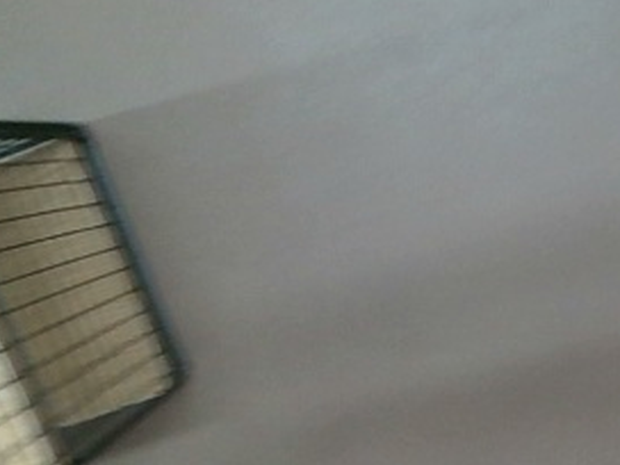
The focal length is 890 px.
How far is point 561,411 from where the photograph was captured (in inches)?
19.23

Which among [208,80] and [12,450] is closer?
[12,450]

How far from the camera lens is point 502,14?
0.472 metres

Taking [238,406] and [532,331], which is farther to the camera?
[238,406]

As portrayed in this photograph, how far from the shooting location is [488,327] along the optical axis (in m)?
0.492

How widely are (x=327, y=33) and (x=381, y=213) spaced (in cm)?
10.1

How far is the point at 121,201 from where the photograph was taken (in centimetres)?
52.8

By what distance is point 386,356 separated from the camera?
19.94 inches

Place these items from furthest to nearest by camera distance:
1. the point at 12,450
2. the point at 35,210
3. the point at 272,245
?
1. the point at 272,245
2. the point at 35,210
3. the point at 12,450

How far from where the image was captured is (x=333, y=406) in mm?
516

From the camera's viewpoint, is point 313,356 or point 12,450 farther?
point 313,356

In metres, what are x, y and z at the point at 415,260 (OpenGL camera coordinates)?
(0.060, -0.016, -0.496)

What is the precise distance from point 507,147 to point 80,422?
0.264 m

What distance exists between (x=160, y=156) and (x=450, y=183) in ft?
0.535

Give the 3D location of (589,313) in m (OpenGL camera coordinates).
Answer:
(0.157, -0.045, -0.479)

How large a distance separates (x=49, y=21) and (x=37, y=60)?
22mm

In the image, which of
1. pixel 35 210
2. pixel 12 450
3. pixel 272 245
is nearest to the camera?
pixel 12 450

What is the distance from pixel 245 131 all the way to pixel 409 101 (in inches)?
3.65

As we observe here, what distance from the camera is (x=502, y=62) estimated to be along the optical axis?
0.474 m

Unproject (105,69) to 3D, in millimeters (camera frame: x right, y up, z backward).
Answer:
(-110, 88, -520)

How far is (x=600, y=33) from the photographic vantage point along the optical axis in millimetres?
462

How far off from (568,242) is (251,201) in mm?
179

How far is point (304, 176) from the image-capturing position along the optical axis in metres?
0.504
